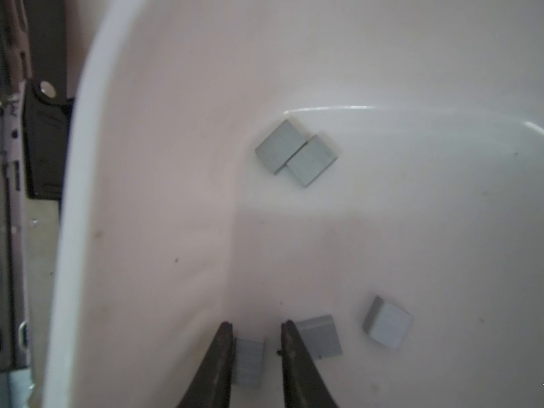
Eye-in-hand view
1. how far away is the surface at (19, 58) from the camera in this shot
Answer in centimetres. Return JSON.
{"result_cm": 8.4}
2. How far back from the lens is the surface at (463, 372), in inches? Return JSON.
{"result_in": 3.7}
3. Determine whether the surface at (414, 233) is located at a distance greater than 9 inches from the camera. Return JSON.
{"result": false}
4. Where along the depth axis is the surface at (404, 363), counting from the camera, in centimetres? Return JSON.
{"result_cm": 9.6}
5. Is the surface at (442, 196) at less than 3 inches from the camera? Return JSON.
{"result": false}
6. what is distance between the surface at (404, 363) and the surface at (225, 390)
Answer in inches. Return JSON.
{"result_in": 2.8}
